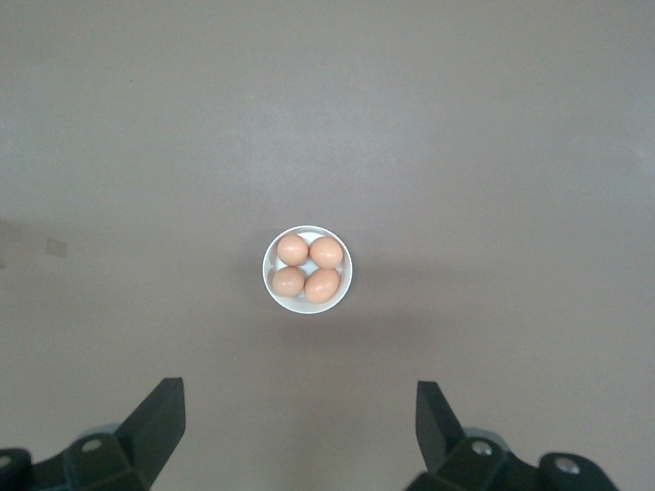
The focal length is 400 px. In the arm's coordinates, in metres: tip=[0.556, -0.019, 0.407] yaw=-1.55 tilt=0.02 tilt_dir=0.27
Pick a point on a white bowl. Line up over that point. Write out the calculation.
White bowl: at (297, 304)
Going straight down, the gripper lands at: (320, 265)
Error right in the picture ≈ -0.032 m
Error up in the picture ≈ -0.053 m
Picture right, in the arm's axes = (cos(yaw), sin(yaw)) = (cos(-1.55), sin(-1.55)) = (0.021, -1.000)
Picture up, in the arm's axes = (-sin(yaw), cos(yaw)) = (1.000, 0.021)
Move = error right × picture right + error up × picture up = -0.032 × (0.021, -1.000) + (-0.053) × (1.000, 0.021) = (-0.054, 0.031) m
Goal = tip + move = (0.556, -0.019) + (-0.054, 0.031) = (0.502, 0.012) m
Distance to move = √((-0.054)² + 0.031²) = 0.062 m
Already lined up (within 0.02 m)? 0.062 ≥ 0.02, so no
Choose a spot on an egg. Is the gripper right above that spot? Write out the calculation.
Egg: at (321, 285)
Going straight down, the gripper lands at: (320, 265)
Error right in the picture ≈ 0.001 m
Error up in the picture ≈ -0.027 m
Picture right, in the arm's axes = (cos(yaw), sin(yaw)) = (cos(-1.55), sin(-1.55)) = (0.021, -1.000)
Picture up, in the arm's axes = (-sin(yaw), cos(yaw)) = (1.000, 0.021)
Move = error right × picture right + error up × picture up = 0.001 × (0.021, -1.000) + (-0.027) × (1.000, 0.021) = (-0.027, -0.002) m
Goal = tip + move = (0.556, -0.019) + (-0.027, -0.002) = (0.529, -0.021) m
Distance to move = √((-0.027)² + (-0.002)²) = 0.027 m
Lined up (within 0.02 m)? 0.027 ≥ 0.02, so no
